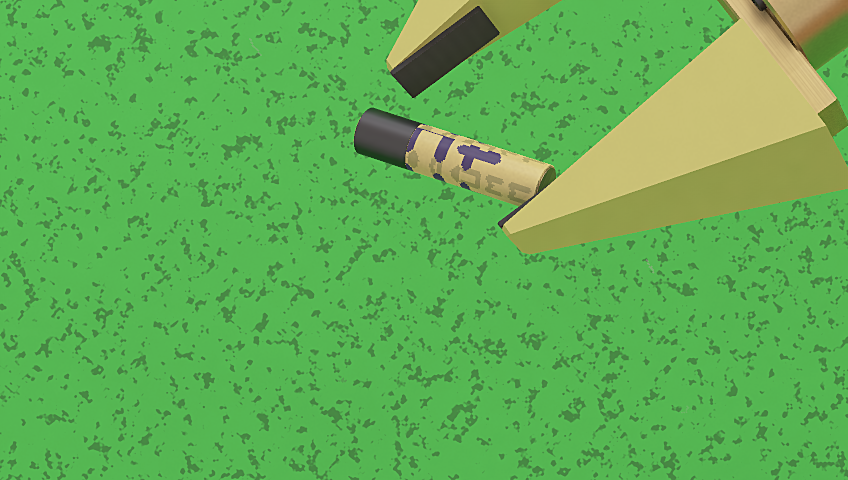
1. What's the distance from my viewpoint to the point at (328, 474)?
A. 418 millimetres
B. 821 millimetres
B
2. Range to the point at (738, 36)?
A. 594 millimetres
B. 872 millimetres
A
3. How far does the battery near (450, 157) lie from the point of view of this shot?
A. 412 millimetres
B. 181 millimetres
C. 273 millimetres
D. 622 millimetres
D
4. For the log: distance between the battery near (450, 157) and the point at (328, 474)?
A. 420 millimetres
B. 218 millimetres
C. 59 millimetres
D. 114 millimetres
B
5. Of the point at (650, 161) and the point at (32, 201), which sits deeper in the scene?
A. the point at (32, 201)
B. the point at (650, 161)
A
